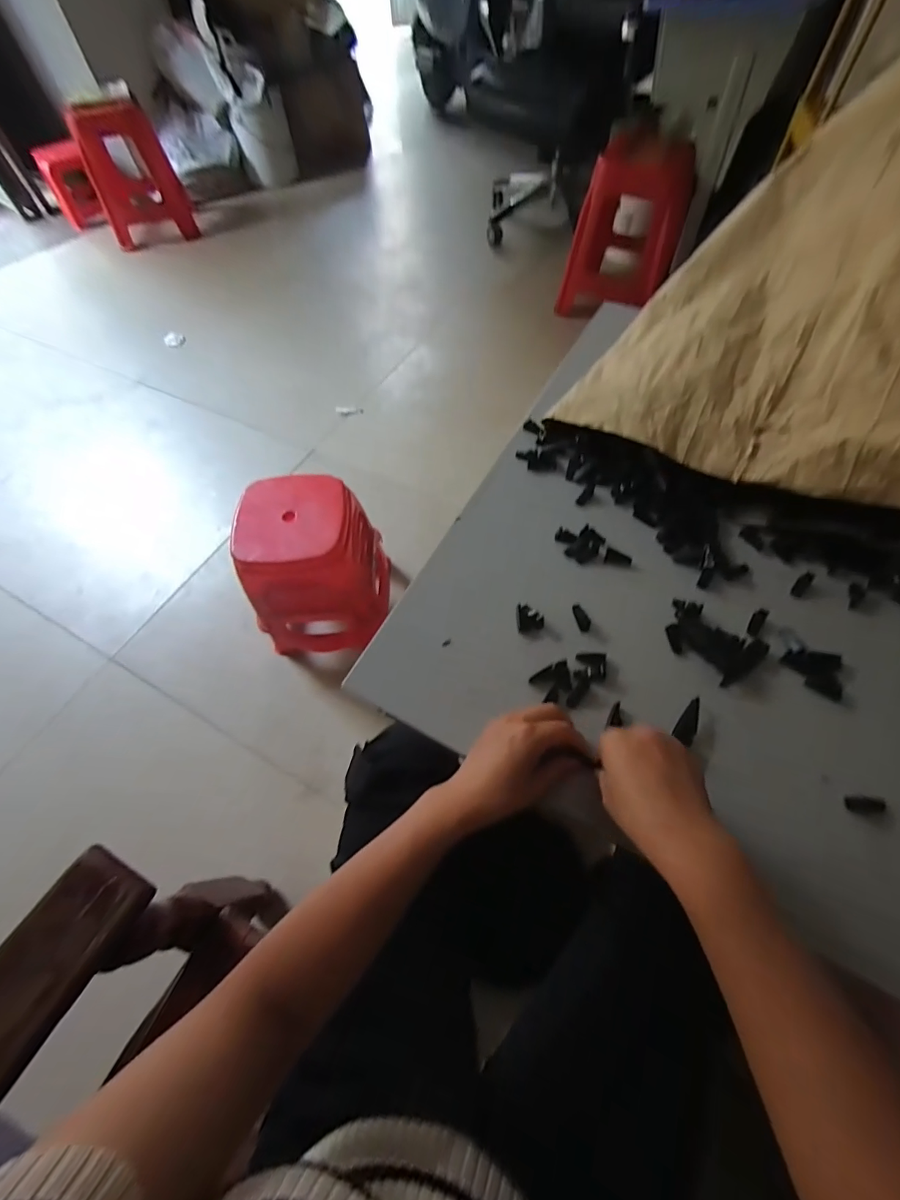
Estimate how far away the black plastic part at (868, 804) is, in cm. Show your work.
Endpoints: (843, 802), (887, 809)
Real size ≈ 3.9 cm
Size in pixels = √((887 - 843)² + (809 - 802)²) = 45 px
Focal length ≈ 460 px
Depth = focal length · real size / size in pixels = 460 · 3.9 / 45 = 39.9 cm
